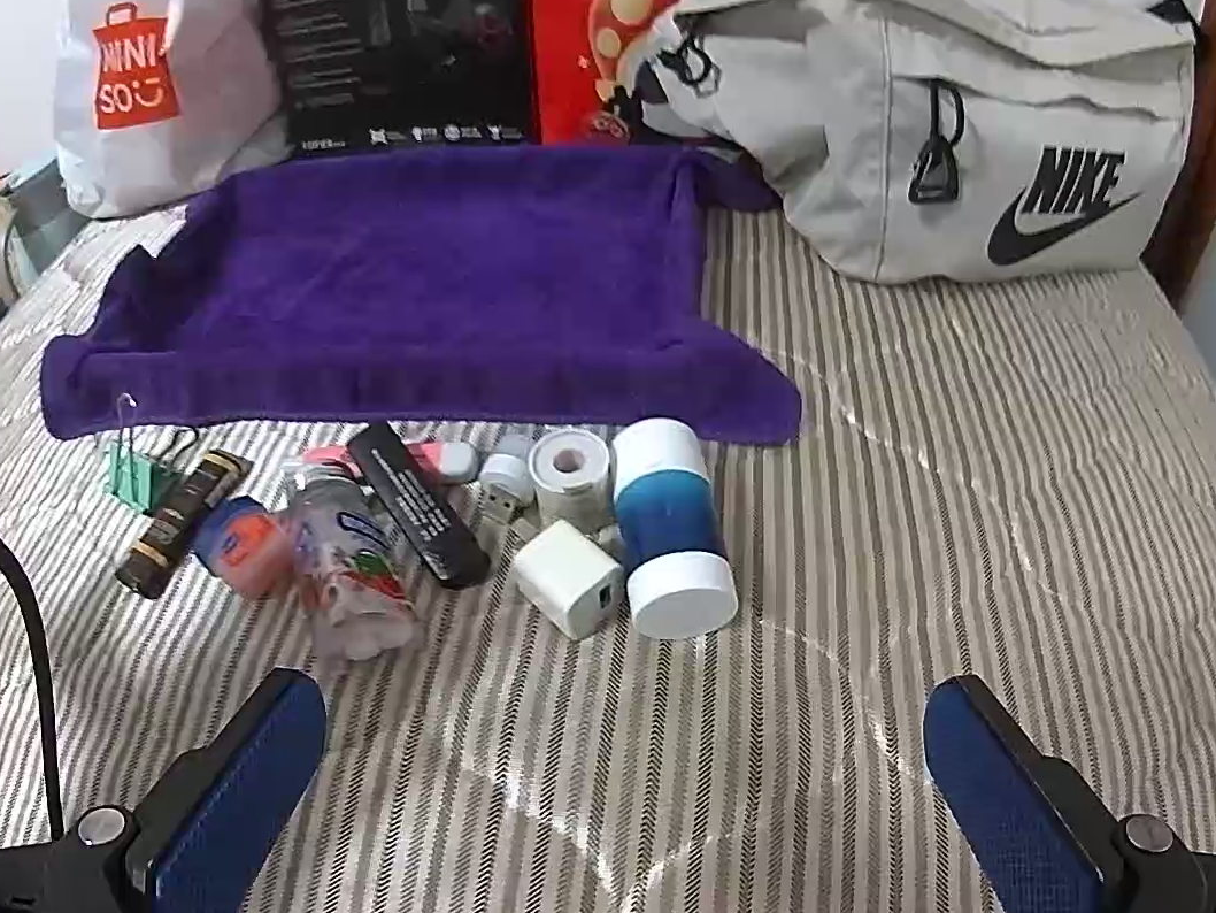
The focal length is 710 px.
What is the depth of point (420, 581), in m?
0.262
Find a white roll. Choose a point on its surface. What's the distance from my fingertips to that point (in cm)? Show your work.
Where the fingertips would meet: at (631, 668), depth: about 12.9 cm
White roll: at (569, 466), depth: about 26.8 cm
Forward = object depth - fingertip depth = 26.8 - 12.9 = 13.9 cm
Right of the fingertips: about -2.2 cm
Down from the fingertips: about -3.9 cm
Straight-line distance = sqrt(forward^2 + right^2 + down^2) = sqrt(13.9^2 + (-2.2)^2 + (-3.9)^2) = 14.6 cm
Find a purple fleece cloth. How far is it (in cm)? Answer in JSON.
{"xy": [518, 284], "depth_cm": 37.2}
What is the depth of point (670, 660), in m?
0.240
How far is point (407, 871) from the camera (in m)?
0.190
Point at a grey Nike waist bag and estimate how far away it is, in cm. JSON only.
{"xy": [933, 119], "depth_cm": 29.8}
